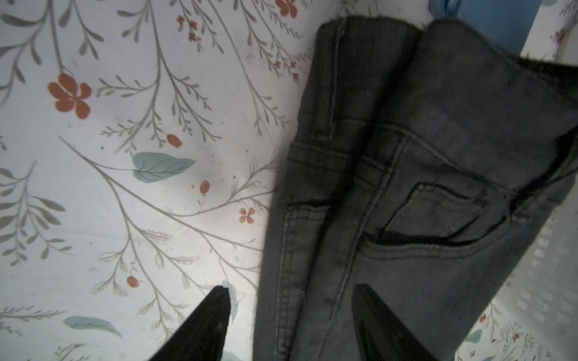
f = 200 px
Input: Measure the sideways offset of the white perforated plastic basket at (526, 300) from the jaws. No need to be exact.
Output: 23 centimeters right
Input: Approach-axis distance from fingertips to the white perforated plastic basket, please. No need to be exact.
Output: 6 centimeters
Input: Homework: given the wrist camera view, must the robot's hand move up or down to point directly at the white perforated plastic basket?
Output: Down
